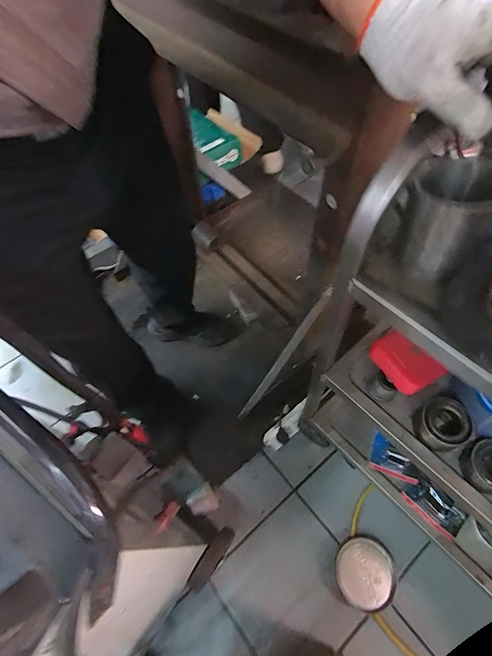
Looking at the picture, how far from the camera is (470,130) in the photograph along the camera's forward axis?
0.276 m

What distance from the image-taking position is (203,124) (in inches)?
57.69

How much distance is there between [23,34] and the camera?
0.260 m

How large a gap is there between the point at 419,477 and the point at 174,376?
71.6cm

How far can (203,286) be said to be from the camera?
4.541 feet

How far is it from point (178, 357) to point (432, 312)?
2.897ft

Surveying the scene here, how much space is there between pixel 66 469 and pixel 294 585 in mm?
848

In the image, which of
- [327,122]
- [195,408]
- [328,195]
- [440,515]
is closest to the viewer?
[327,122]

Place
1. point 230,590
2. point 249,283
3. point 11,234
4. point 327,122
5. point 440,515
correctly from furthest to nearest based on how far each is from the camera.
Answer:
point 249,283
point 230,590
point 440,515
point 327,122
point 11,234

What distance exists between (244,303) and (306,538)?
71.7cm

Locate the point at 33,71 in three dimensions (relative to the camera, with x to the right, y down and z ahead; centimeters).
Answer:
(-16.7, -20.2, 27.7)

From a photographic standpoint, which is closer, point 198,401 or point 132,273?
point 132,273

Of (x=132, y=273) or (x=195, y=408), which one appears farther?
(x=195, y=408)

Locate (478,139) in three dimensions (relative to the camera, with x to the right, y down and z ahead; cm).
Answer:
(19.0, -15.4, 28.7)

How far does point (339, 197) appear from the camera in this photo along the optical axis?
1.845 ft

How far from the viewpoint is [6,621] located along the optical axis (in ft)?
0.822

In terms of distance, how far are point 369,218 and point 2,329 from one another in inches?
16.28

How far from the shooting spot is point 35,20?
271mm

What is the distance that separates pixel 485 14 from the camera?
24.8cm

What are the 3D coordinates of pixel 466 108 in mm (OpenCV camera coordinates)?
(168, -167, 267)

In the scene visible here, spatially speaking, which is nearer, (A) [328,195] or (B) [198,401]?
(A) [328,195]

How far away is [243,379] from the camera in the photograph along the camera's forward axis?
46.07 inches

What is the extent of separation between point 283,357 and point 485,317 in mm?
613
